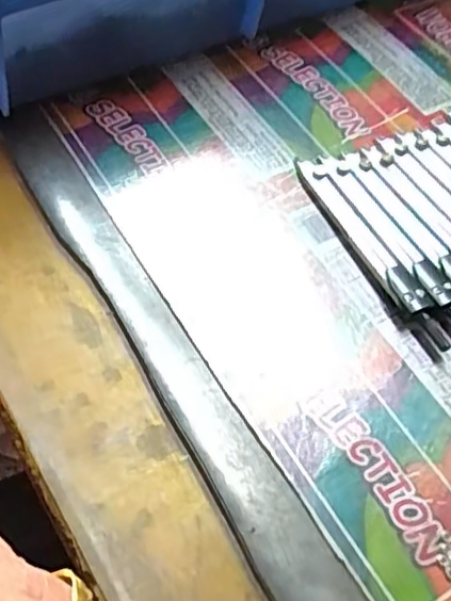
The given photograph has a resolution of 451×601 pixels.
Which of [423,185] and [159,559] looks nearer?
[159,559]

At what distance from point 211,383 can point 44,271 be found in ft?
0.28

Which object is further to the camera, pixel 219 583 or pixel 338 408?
pixel 338 408

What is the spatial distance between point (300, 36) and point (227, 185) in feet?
0.43

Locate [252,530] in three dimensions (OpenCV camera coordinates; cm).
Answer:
(0.8, 8.0, 22.8)

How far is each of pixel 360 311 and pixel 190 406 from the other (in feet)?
0.30

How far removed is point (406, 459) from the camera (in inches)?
10.21

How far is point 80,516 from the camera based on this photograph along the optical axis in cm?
21.8

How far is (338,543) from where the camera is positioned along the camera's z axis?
0.23 m

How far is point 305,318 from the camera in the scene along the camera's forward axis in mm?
284

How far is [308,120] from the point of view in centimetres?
35.2

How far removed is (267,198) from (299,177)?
2.3 centimetres

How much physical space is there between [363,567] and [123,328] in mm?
123

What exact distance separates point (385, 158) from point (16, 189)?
0.18 m

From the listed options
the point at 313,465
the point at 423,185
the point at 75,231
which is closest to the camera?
the point at 313,465

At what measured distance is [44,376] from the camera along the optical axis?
24.5cm

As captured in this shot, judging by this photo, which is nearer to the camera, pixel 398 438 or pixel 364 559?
pixel 364 559

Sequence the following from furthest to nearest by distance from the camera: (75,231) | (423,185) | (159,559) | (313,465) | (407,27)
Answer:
(407,27) → (423,185) → (75,231) → (313,465) → (159,559)

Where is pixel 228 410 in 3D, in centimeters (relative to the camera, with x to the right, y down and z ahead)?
(0.0, 4.3, 25.4)

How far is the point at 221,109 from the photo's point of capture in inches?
13.55

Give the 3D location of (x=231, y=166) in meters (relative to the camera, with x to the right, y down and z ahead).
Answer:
(0.002, -0.067, 0.323)

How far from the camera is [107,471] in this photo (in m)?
0.23

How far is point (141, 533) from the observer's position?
0.22 m
